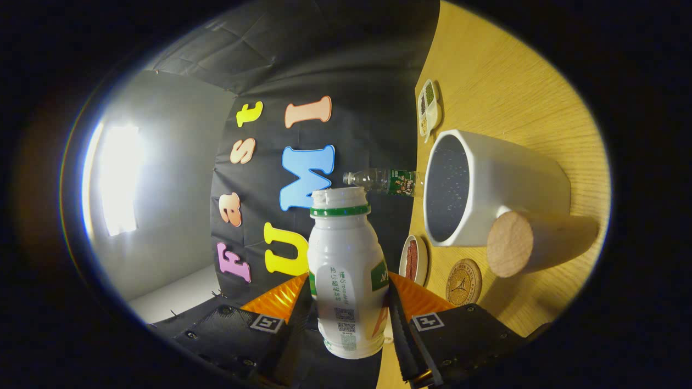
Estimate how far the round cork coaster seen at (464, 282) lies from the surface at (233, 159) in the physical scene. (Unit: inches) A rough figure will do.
About 52 inches apart.
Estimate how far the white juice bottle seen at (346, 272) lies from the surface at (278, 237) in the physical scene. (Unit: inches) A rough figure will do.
About 36 inches apart.
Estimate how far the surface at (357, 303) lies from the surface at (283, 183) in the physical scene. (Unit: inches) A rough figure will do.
About 35 inches apart.
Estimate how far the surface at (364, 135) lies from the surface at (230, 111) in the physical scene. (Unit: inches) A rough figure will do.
About 43 inches apart.
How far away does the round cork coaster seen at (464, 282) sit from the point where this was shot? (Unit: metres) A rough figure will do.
Approximately 0.14 metres.
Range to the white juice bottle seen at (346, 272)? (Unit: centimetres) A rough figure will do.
About 9 centimetres from the camera.
